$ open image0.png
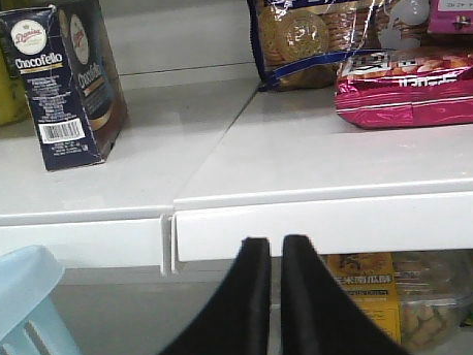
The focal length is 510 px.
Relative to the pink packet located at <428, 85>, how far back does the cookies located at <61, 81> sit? 2.0 inches
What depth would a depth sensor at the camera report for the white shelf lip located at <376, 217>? 10.4 inches
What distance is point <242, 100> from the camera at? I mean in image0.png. 20.6 inches
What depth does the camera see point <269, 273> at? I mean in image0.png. 3.8 inches
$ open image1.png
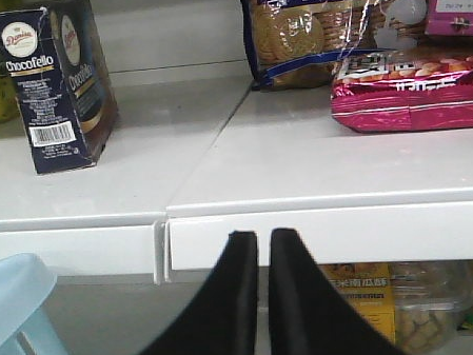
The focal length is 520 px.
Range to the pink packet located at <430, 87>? 12.9 inches
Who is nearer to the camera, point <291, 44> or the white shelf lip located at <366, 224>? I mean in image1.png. The white shelf lip located at <366, 224>
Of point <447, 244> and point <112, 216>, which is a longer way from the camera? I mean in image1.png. Point <112, 216>
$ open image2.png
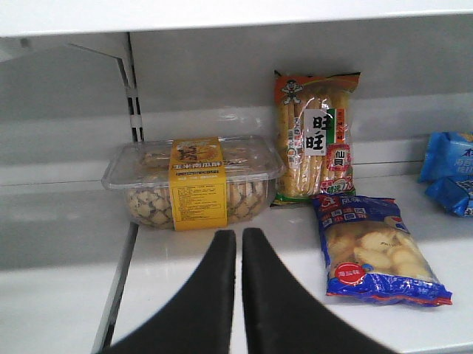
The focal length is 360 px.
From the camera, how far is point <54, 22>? 7.5 inches
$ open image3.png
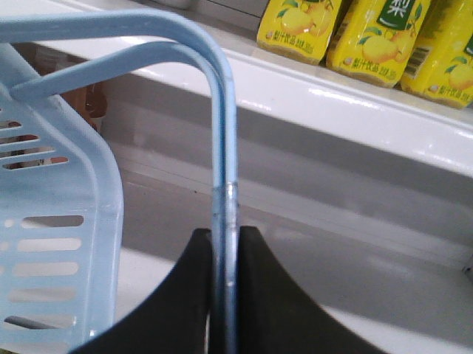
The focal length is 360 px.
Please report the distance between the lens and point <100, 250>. 8.8 inches
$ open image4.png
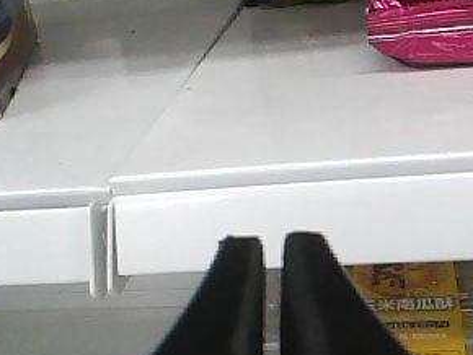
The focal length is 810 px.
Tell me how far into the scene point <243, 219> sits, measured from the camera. 11.1 inches
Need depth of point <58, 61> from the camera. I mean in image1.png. 14.6 inches
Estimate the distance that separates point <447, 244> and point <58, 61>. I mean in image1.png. 11.1 inches
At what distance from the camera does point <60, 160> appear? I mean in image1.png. 15.7 inches
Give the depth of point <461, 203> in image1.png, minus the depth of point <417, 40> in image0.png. -8.2 inches
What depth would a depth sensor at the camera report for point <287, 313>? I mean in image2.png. 2.8 inches
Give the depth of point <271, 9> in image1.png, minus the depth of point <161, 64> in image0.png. -6.1 inches
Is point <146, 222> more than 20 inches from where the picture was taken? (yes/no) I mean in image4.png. No
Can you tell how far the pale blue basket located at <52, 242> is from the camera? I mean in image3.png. 9.1 inches
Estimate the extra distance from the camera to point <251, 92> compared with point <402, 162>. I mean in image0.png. 10.1 inches
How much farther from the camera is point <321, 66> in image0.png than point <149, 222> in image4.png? 8.0 inches
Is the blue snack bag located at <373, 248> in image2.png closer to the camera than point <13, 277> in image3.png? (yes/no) No
